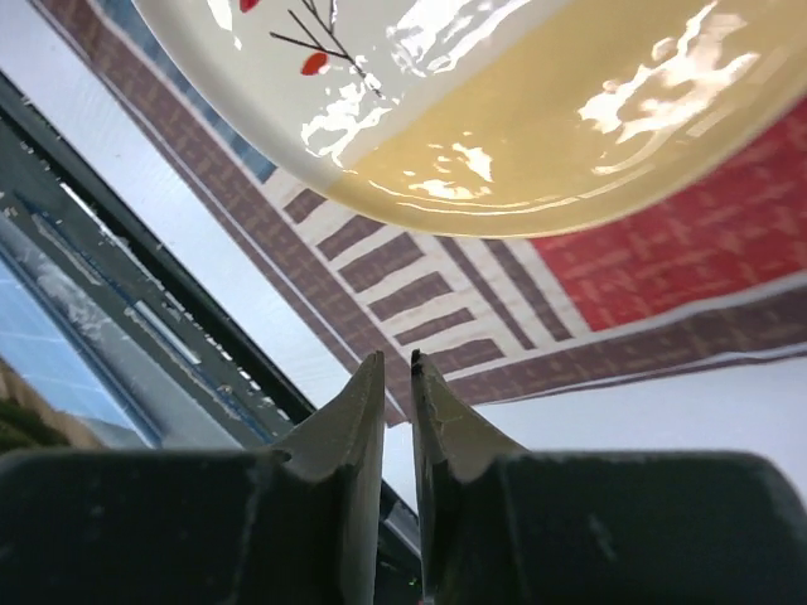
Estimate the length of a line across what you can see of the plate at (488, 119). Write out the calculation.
Physical size: about 19.5 cm
Edge pixels: (227, 118), (774, 118)
Size in pixels = 774 - 227 = 547 px
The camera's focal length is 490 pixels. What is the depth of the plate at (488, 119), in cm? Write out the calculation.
Depth = focal length * physical size / size in pixels = 490 * 19.5 / 547 = 17.5 cm
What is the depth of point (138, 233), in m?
0.336
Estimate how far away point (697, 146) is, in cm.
14.3
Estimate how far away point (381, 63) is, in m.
0.166
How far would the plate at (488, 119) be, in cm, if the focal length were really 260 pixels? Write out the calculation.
Depth = focal length * physical size / size in pixels = 260 * 19.5 / 547 = 9.3 cm
